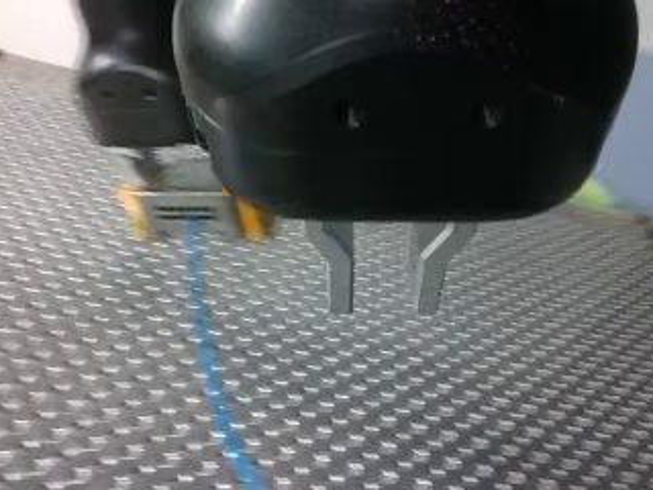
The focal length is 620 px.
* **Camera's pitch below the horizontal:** 34°
